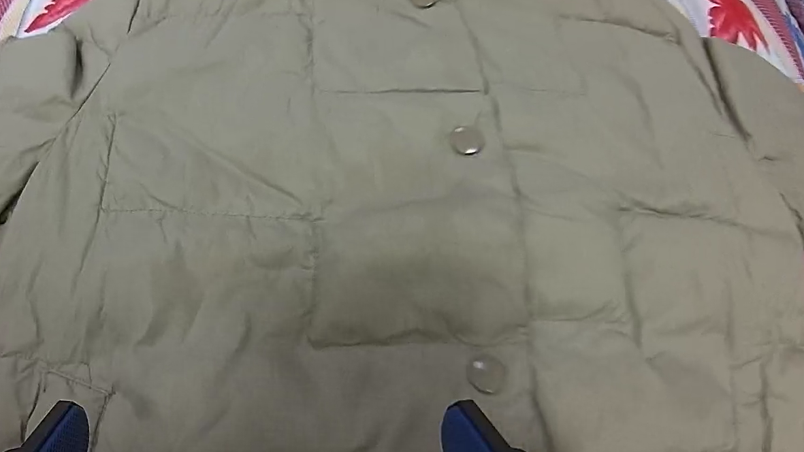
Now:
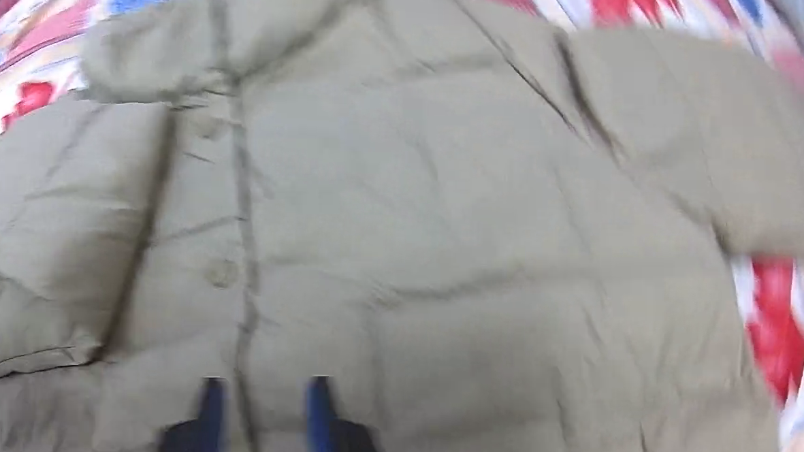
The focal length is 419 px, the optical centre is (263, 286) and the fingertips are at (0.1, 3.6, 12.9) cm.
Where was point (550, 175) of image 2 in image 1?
[715, 144]
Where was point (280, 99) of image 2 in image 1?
out of view
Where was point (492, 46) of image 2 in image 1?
[668, 24]
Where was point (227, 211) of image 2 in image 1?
[469, 83]
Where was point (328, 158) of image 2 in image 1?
[555, 67]
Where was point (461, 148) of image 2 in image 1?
[659, 97]
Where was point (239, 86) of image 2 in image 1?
out of view
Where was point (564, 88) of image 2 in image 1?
[712, 79]
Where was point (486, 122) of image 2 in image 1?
[672, 84]
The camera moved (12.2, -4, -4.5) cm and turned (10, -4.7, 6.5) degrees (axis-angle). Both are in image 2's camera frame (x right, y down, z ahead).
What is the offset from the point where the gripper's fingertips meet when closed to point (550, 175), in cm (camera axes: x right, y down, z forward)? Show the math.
Match in image 1: (715, 144)
Lens distortion: too large to triangulate
Depth by eye ≈ 15.7 cm
Right of the camera ≈ 13.4 cm
Down from the camera ≈ -5.1 cm
From the fingertips = (right, down, depth) - fingertips = (13.4, -5.1, 15.7) - (0.1, 3.6, 12.9) = (13.3, -8.7, 2.8) cm
Would the fingertips close on that exact spot? no
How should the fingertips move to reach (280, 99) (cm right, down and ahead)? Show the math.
Match in image 1: out of view, so can't triangulate
Depth by eye ≈ 23.4 cm
Right of the camera ≈ 1.0 cm
Down from the camera ≈ -11.3 cm
From the fingertips = (right, down, depth) - fingertips = (1.0, -11.3, 23.4) - (0.1, 3.6, 12.9) = (0.9, -14.9, 10.5) cm
Would the fingertips close on that exact spot? no
